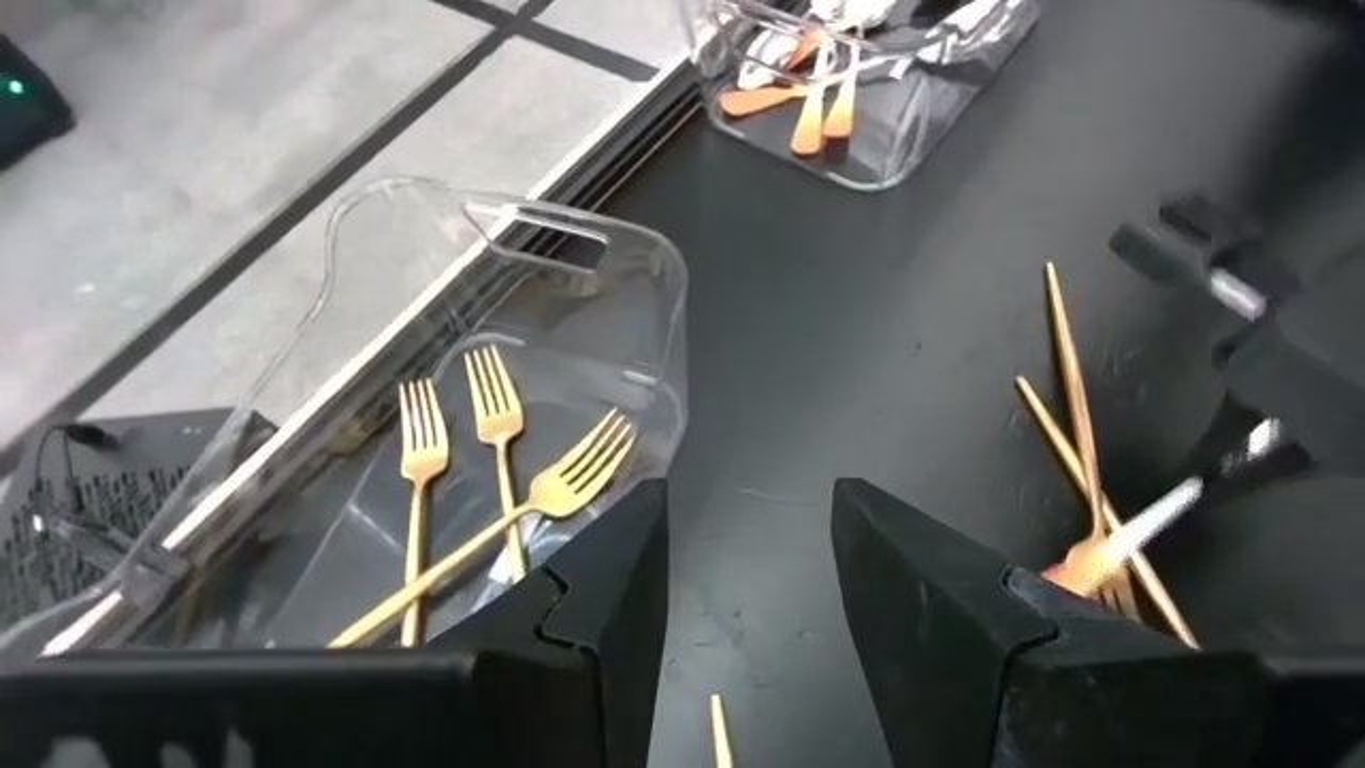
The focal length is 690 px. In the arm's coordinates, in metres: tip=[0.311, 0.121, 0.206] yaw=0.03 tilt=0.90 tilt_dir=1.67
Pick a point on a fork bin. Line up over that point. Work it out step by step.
Fork bin: at (559, 257)
Spot straight below the gripper: (762, 695)
Gap right in the image ≈ -0.110 m
Gap up in the image ≈ 0.246 m
Image right, in the arm's axes = (cos(yaw), sin(yaw)) = (cos(0.03), sin(0.03)) = (1.000, 0.030)
Image up, in the arm's axes = (-sin(yaw), cos(yaw)) = (-0.030, 1.000)
Move = gap right × image right + gap up × image up = -0.110 × (1.000, 0.030) + 0.246 × (-0.030, 1.000) = (-0.117, 0.243) m
Target = tip + move = (0.311, 0.121) + (-0.117, 0.243) = (0.194, 0.364) m
Length of the move = √((-0.117)² + 0.243²) = 0.270 m
Lined up already (within 0.02 m)? 0.270 ≥ 0.02, so no
